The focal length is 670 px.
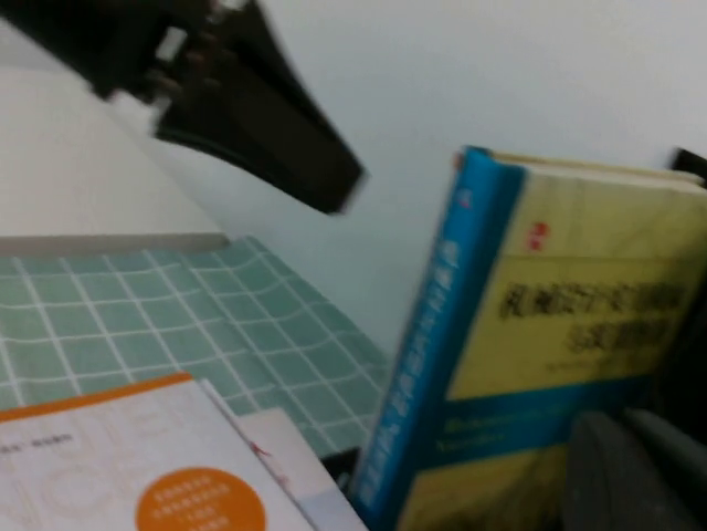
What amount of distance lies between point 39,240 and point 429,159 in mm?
360

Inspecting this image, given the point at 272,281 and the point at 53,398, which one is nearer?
the point at 53,398

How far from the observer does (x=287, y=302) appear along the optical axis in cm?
65.0

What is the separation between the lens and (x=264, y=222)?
0.745 m

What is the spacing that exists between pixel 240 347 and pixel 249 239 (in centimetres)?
20.4

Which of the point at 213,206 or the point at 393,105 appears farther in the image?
the point at 213,206

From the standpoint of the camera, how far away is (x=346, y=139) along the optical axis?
637 mm

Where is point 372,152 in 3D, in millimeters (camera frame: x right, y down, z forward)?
(26, -112, 614)

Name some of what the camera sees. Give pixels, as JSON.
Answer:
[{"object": "book", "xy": [552, 321]}]

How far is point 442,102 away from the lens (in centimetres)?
55.1

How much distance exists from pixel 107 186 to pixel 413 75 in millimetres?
377

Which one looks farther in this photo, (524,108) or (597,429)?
(524,108)

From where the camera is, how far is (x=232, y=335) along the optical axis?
0.580m

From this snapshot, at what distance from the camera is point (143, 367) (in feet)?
1.663

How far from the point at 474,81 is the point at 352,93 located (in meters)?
0.138

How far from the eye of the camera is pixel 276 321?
0.621 meters

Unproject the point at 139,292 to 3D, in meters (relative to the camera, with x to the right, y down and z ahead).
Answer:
(-0.183, 0.017, 0.597)

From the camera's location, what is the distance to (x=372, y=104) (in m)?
0.609
